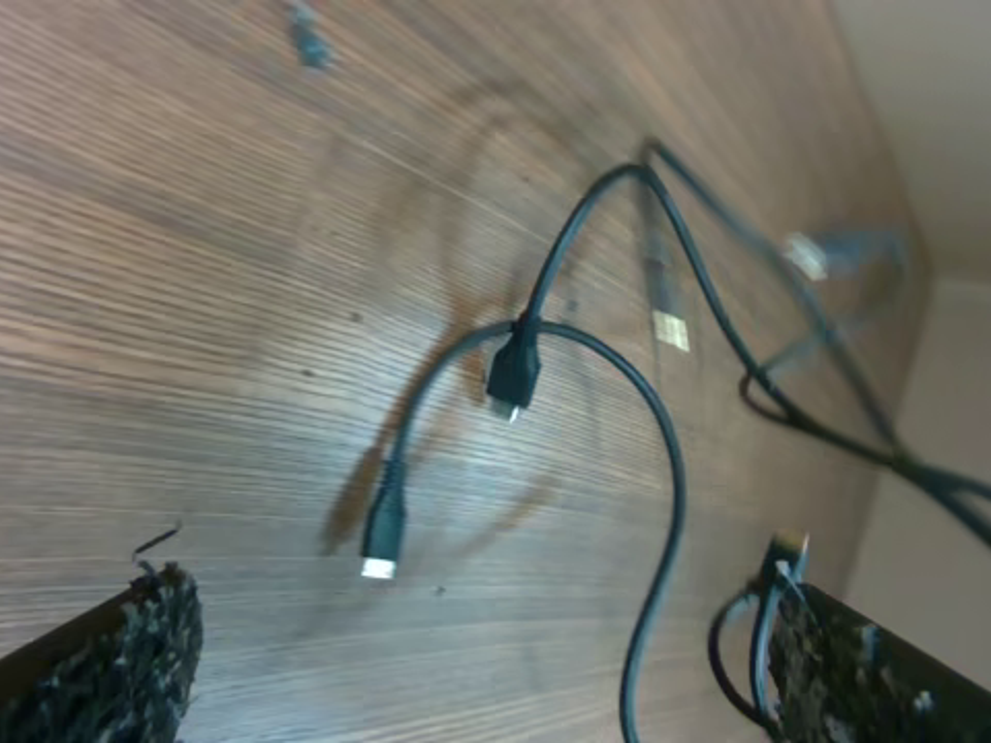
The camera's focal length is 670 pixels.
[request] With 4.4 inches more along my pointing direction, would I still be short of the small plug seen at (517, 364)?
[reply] Yes.
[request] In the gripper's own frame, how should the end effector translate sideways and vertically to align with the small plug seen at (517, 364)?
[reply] 0.4 inches right and 2.3 inches down.
